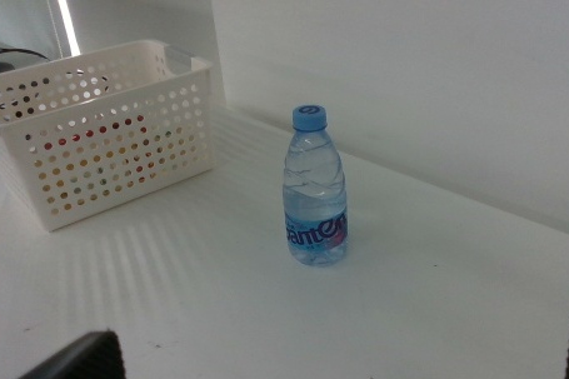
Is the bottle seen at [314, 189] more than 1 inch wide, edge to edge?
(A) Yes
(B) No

(A) Yes

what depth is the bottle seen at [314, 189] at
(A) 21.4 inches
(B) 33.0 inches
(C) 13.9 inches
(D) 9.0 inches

(A) 21.4 inches

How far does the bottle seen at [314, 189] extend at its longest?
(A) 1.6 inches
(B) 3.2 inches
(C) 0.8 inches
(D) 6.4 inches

(D) 6.4 inches

